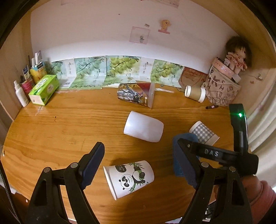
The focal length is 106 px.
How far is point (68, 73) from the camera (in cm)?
41.0
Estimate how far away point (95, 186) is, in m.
0.181
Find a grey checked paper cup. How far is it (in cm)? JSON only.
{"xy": [203, 133], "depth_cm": 25.1}
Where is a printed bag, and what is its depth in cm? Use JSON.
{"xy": [221, 87], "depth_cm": 37.8}
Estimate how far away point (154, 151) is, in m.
0.258
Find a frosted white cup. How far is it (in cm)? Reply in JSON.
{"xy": [143, 126], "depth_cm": 24.1}
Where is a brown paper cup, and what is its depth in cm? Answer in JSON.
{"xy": [194, 94], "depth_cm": 39.9}
